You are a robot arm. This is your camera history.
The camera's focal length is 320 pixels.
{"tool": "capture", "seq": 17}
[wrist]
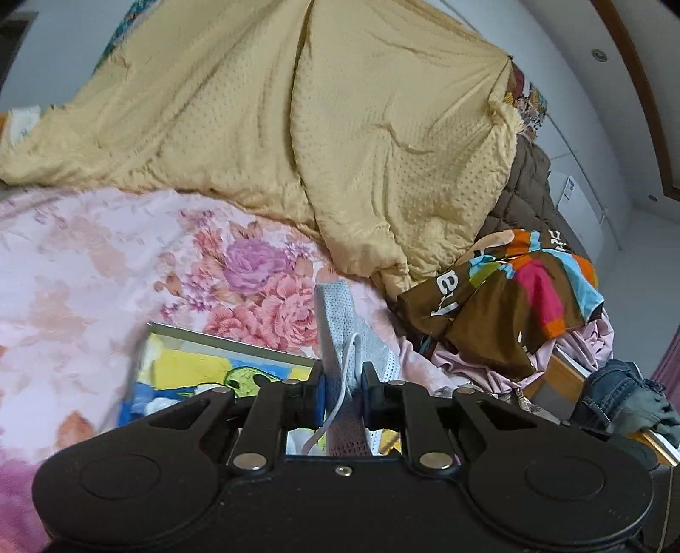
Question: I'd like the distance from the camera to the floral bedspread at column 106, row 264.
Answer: 0.328 m

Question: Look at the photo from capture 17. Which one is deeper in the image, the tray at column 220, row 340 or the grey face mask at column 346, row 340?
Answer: the tray

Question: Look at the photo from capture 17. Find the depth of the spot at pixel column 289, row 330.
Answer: 0.529 m

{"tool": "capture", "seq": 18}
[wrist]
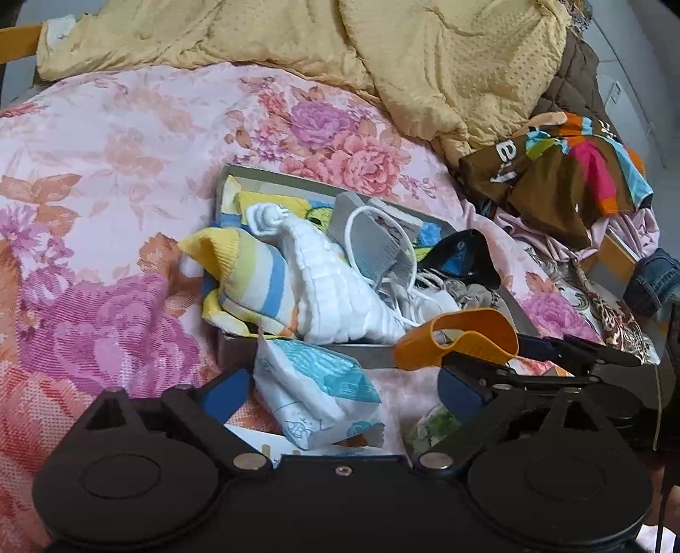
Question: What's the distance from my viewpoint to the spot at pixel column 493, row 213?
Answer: 0.619 m

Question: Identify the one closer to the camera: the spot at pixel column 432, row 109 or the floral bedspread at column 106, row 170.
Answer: the floral bedspread at column 106, row 170

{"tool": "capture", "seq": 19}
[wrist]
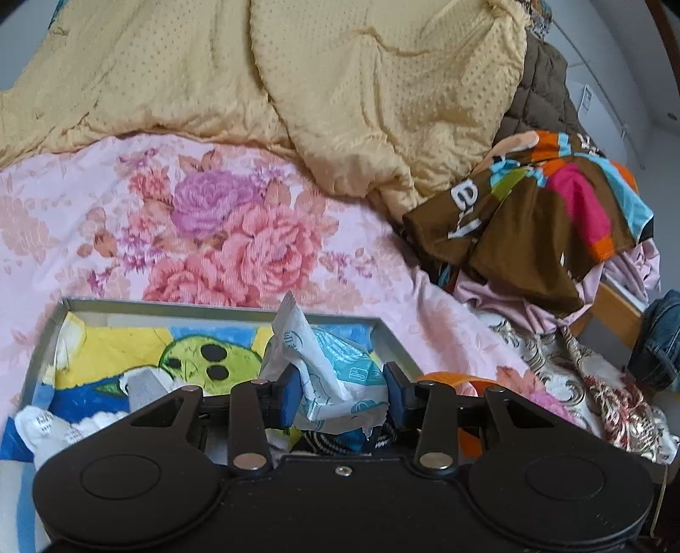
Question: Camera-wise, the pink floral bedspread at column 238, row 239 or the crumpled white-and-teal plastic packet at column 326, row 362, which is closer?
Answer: the crumpled white-and-teal plastic packet

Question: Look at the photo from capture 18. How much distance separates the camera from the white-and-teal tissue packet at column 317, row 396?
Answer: 0.147 m

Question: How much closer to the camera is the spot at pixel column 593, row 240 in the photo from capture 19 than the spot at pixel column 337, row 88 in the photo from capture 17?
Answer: 0.415 m

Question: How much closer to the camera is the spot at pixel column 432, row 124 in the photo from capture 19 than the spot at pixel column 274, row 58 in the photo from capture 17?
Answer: 0.093 m

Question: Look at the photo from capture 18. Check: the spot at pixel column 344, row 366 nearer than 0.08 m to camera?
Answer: no

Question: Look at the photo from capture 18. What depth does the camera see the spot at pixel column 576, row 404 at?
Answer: 0.075 m

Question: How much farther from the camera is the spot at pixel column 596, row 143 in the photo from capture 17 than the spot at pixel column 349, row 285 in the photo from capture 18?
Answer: 1.291 m

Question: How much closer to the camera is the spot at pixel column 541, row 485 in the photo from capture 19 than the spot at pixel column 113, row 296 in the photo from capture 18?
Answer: 0.094 m

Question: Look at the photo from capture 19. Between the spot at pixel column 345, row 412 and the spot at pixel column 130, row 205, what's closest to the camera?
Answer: the spot at pixel column 345, row 412

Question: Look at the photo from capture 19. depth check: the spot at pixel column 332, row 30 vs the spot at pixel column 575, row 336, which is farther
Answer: the spot at pixel column 332, row 30

